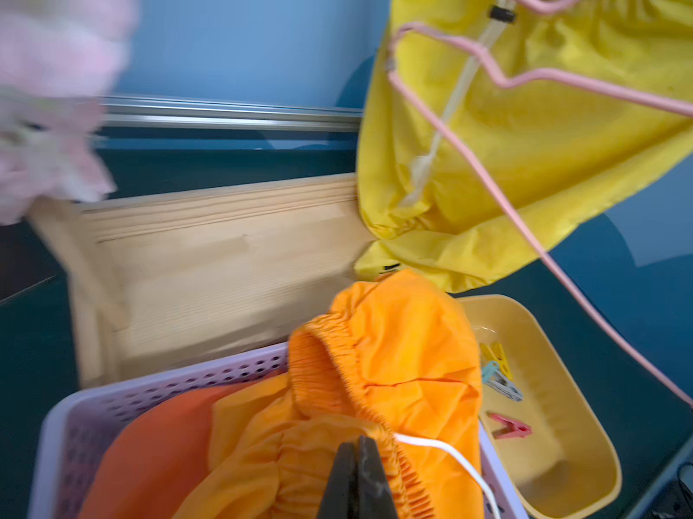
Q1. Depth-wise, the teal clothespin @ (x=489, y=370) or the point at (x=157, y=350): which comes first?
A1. The nearer one is the point at (x=157, y=350).

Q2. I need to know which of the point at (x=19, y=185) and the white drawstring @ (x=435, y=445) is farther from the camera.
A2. The white drawstring @ (x=435, y=445) is more distant.

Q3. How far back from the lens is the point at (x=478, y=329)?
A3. 44 centimetres, roughly.

